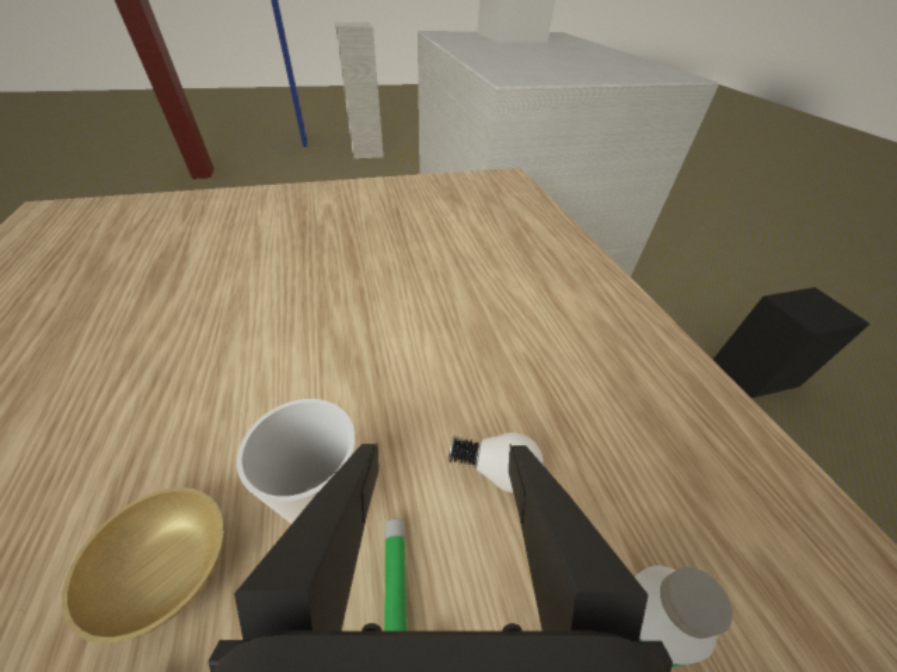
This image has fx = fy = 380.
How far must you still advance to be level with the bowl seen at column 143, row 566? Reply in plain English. 6.0 cm.
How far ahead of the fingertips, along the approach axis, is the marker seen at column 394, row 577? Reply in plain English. Close to 5.0 cm.
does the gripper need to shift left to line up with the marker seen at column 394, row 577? Yep.
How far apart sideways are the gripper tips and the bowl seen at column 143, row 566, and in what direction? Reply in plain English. 22.4 cm left or so.
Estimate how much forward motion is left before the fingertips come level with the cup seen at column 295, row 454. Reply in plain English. It's 9.8 cm.
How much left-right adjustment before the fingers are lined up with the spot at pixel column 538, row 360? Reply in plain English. 11.1 cm right, roughly.
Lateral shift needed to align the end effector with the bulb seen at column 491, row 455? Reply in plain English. Best guess: 3.9 cm right.
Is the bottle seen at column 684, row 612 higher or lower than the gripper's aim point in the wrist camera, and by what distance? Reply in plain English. Approximately 7.9 cm down.
